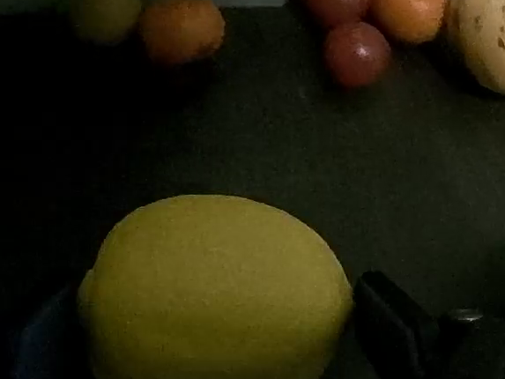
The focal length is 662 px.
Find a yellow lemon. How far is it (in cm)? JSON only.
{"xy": [216, 308], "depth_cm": 12.5}
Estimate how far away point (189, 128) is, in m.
0.224
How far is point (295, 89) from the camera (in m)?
0.238
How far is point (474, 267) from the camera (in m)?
0.204
